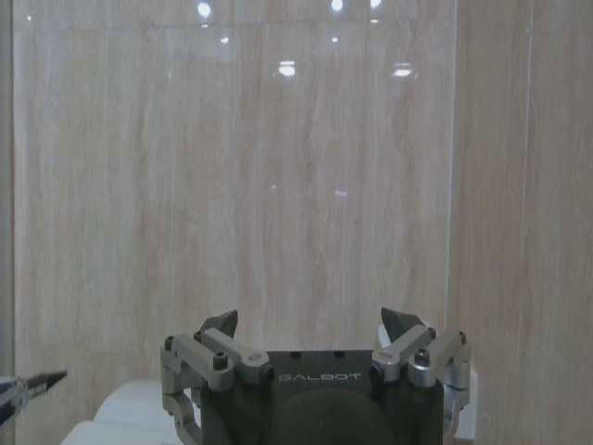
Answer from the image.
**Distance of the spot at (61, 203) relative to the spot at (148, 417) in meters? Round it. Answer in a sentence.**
The spot at (148, 417) and the spot at (61, 203) are 0.49 metres apart.

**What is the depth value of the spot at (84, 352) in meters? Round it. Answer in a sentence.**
The camera sees the spot at (84, 352) at a depth of 0.75 metres.

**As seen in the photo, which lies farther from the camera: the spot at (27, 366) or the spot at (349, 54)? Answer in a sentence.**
Of the pair the spot at (27, 366) and the spot at (349, 54), the one farther out is the spot at (27, 366).

